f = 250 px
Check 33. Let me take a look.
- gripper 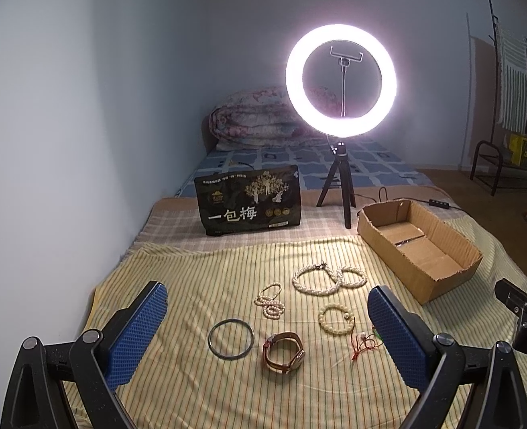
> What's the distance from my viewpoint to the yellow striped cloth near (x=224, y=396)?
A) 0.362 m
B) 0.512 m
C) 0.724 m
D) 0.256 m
D
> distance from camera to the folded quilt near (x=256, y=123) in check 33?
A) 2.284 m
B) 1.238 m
B
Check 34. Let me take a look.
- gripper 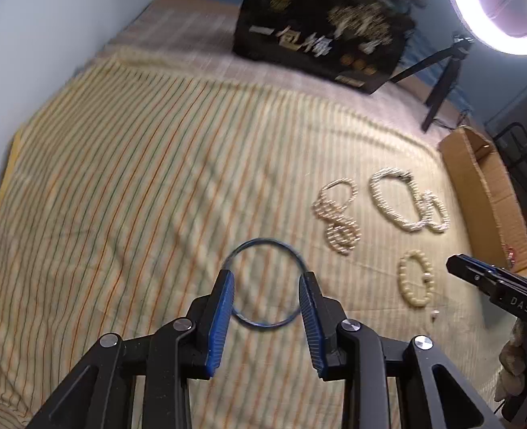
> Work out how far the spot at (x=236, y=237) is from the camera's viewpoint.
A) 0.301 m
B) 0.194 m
B
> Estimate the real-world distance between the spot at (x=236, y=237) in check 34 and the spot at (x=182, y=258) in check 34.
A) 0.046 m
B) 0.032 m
A
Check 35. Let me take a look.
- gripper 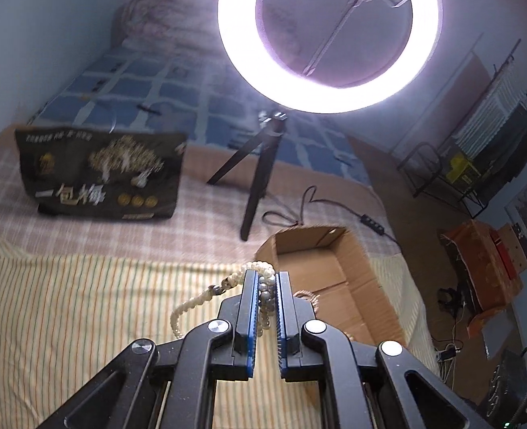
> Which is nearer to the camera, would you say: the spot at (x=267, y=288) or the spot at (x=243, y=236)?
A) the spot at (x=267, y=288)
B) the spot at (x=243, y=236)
A
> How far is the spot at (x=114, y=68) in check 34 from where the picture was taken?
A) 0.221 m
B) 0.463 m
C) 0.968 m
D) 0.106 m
A
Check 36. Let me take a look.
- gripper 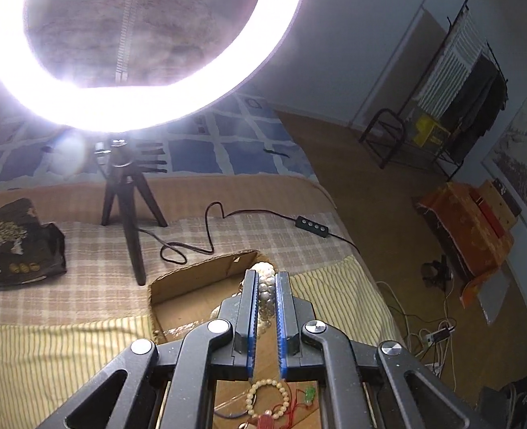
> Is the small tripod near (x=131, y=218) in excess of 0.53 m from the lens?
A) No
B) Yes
A
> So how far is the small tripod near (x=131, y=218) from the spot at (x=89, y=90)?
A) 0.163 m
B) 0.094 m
A
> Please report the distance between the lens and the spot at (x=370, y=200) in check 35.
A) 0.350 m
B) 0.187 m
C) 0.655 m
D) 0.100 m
C
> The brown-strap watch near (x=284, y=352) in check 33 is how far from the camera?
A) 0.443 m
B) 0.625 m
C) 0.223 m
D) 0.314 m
D
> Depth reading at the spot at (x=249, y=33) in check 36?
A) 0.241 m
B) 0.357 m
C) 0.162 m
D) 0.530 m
C
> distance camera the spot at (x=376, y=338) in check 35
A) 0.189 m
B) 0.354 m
B
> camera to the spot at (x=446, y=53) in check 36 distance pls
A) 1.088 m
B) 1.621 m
A
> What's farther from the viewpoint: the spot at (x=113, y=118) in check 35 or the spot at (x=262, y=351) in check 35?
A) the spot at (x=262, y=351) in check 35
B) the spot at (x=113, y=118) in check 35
B
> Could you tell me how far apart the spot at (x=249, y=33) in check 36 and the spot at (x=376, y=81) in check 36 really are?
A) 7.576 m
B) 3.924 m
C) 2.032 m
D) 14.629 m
C
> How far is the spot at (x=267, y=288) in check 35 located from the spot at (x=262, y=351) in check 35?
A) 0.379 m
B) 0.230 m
B
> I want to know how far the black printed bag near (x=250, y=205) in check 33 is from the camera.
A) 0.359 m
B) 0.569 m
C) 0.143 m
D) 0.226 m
B
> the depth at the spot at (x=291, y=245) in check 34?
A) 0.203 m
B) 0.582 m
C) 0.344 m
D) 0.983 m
A
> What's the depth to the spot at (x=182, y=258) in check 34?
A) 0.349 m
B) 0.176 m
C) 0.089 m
B
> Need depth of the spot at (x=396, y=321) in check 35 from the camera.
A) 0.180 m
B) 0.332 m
B
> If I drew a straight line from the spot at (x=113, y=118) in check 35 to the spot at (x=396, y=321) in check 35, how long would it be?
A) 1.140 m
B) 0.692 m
B
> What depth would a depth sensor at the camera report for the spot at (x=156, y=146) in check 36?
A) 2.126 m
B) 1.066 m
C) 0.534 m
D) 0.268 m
C
